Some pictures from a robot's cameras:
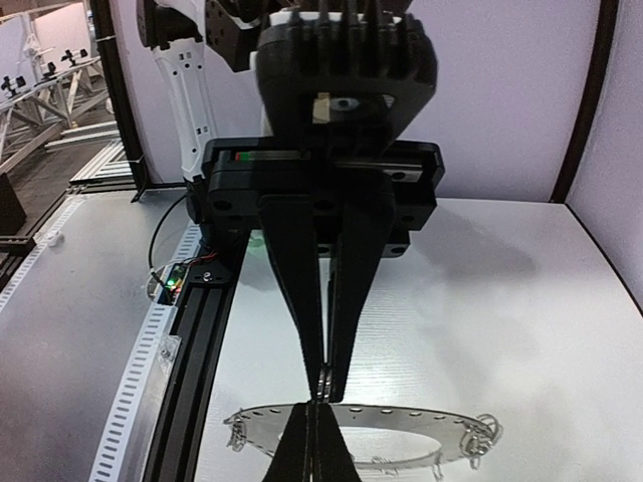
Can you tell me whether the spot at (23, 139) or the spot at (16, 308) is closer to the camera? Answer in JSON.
{"value": "spot at (16, 308)"}

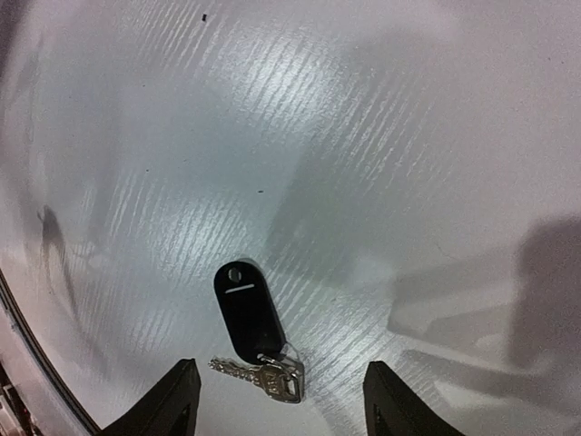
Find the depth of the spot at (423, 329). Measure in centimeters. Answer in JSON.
{"value_cm": 9.8}

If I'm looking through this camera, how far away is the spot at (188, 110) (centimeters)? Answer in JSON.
{"value_cm": 12.7}

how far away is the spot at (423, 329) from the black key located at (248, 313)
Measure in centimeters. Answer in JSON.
{"value_cm": 6.9}

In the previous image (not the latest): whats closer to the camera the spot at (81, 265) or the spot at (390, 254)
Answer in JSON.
{"value": "spot at (390, 254)"}

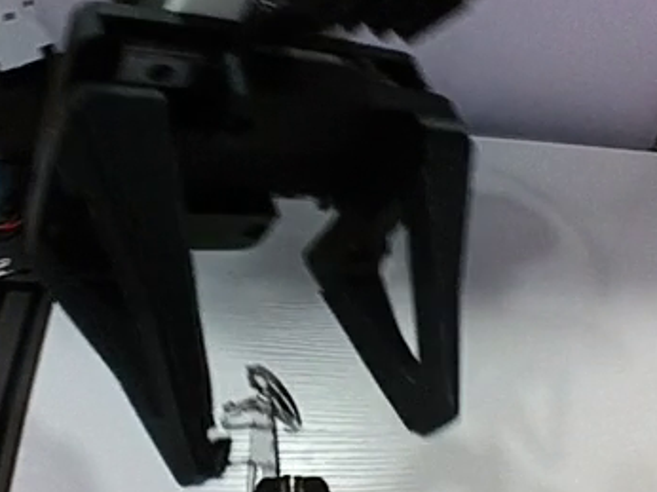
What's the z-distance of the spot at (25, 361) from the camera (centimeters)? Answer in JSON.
{"value_cm": 42.7}

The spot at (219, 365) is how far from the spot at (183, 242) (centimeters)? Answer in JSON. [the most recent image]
{"value_cm": 34.6}

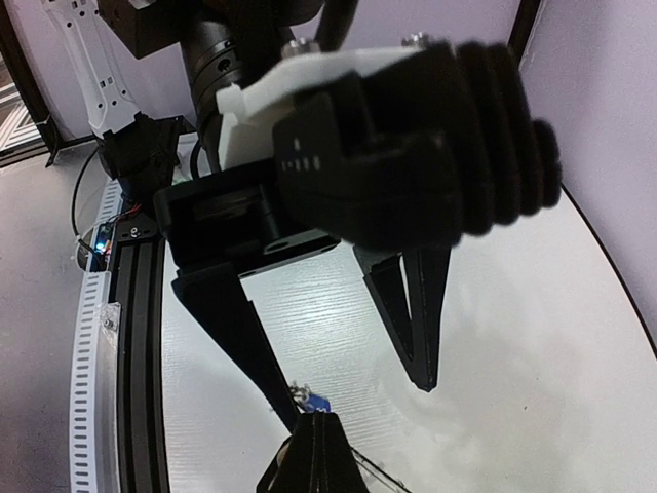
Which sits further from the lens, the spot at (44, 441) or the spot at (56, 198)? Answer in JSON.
{"value": "spot at (56, 198)"}

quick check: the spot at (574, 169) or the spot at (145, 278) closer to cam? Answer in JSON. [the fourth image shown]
{"value": "spot at (145, 278)"}

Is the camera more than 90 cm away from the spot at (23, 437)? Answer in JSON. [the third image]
{"value": false}

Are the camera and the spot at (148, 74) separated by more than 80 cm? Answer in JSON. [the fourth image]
{"value": false}

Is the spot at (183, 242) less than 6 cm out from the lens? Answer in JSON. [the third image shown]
{"value": false}

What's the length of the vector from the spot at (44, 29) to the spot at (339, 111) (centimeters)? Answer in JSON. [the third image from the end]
{"value_cm": 28.7}

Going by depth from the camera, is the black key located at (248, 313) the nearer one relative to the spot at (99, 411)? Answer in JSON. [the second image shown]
{"value": true}

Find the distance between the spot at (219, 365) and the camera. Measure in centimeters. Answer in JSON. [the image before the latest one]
{"value_cm": 45.7}

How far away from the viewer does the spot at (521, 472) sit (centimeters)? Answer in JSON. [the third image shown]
{"value_cm": 42.8}

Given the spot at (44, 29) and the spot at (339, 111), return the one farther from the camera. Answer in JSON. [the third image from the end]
{"value": "spot at (44, 29)"}

